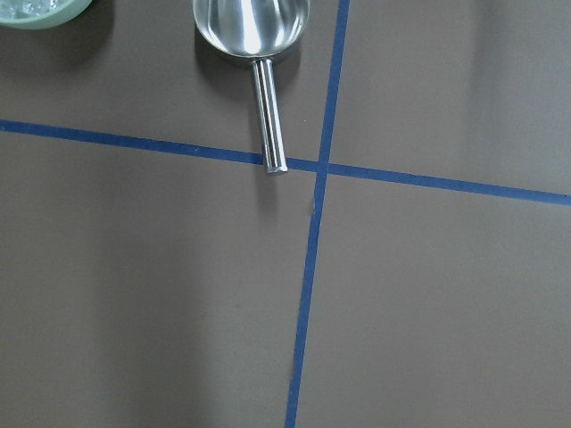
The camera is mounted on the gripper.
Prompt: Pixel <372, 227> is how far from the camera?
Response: It's about 15.5in away.

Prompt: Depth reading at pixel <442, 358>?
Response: About 15.9in.

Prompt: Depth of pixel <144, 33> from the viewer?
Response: About 14.6in.

